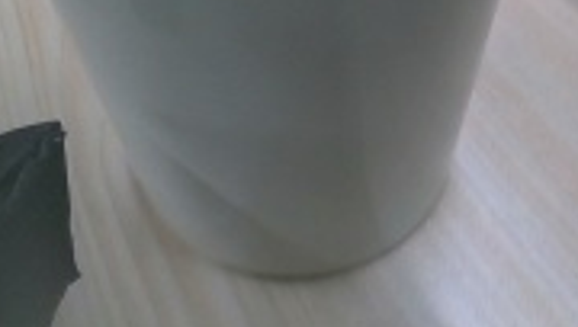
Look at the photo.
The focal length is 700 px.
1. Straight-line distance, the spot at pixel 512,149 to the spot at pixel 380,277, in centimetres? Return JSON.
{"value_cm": 4.7}
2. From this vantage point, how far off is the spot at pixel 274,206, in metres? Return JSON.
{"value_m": 0.132}
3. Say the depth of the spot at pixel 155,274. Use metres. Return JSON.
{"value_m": 0.160}
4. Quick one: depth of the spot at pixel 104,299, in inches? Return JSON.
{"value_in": 6.2}
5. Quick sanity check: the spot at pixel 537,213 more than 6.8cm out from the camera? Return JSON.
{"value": true}
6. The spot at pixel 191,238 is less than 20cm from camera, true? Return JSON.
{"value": true}
